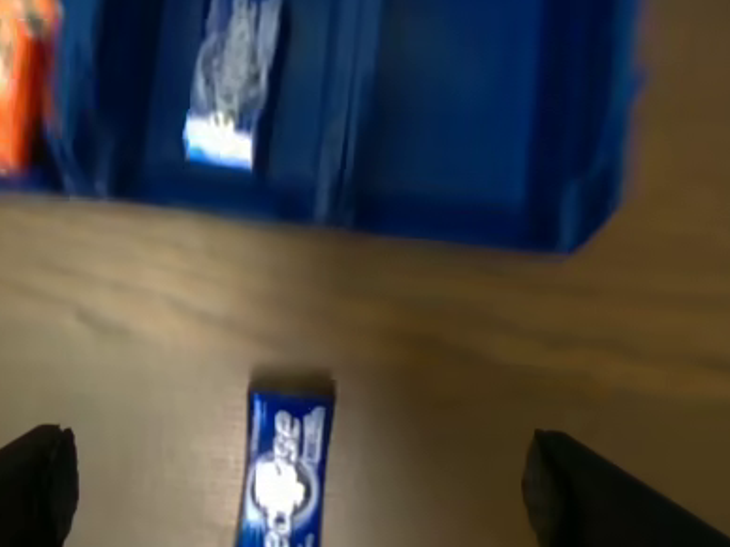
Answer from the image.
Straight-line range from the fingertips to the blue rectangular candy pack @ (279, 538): 7 inches.
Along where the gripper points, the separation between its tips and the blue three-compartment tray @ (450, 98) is 9 inches.
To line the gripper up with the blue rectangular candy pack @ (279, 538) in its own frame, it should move 1 inch left and 6 inches down.
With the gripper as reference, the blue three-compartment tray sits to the right.
